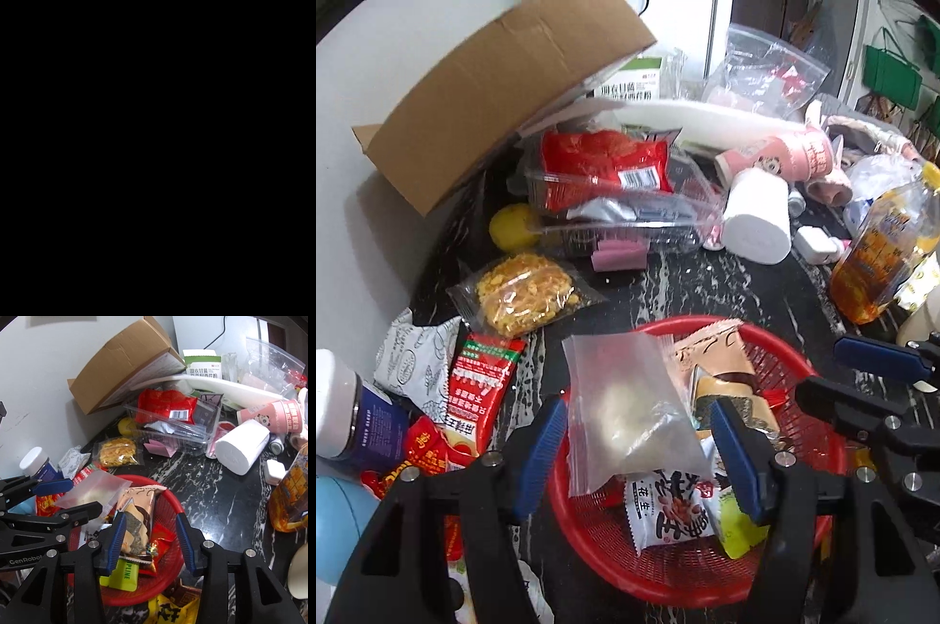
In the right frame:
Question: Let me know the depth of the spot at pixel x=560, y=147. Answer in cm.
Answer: 26.7

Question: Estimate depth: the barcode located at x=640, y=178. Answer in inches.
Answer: 11.2

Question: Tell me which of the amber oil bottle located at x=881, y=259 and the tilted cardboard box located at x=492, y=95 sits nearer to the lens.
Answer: tilted cardboard box

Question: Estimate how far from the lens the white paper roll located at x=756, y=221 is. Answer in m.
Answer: 0.274

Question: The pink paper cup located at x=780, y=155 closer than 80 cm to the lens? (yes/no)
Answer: yes

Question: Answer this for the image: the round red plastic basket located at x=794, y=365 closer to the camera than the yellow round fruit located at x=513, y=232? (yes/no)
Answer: yes

